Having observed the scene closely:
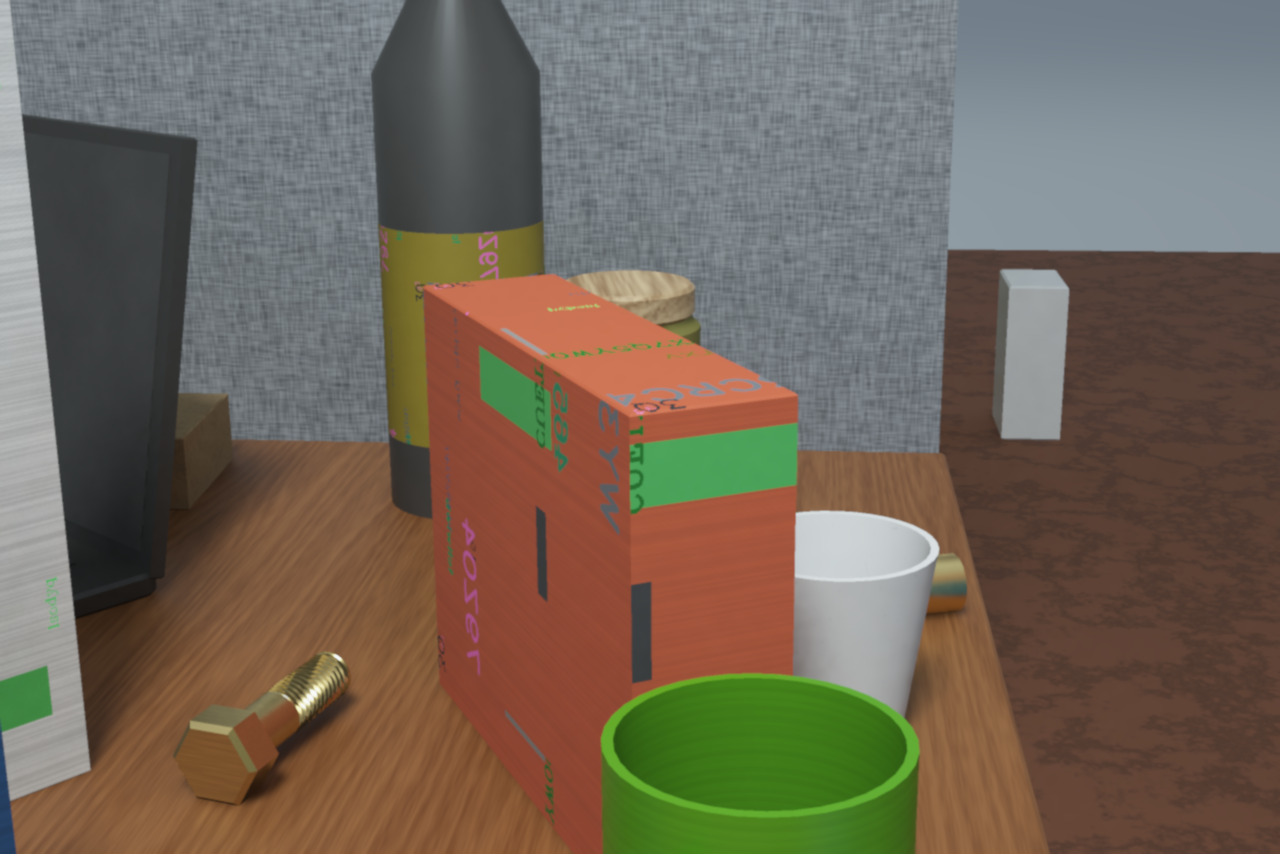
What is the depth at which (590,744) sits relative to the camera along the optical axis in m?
0.569

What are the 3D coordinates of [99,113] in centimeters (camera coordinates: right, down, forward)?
(-37.2, -21.6, 119.9)

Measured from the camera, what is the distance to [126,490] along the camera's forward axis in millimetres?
838

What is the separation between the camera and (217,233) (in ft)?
3.986

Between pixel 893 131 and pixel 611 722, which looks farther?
pixel 893 131

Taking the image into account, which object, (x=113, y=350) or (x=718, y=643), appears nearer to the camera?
(x=718, y=643)

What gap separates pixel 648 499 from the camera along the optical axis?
515 mm

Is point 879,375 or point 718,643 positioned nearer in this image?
point 718,643

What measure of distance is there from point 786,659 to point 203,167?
2.565ft

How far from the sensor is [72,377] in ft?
2.849

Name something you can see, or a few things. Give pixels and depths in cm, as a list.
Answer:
- box (596,523): 54.0 cm

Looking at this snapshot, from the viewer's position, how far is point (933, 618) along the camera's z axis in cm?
79.9

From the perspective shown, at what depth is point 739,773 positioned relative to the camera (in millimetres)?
485

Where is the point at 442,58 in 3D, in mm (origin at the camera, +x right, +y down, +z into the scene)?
(-99, -184, 870)

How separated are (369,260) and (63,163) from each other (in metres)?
0.358

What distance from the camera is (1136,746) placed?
2065mm

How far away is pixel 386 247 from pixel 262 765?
0.356 m

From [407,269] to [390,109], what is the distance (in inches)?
3.22
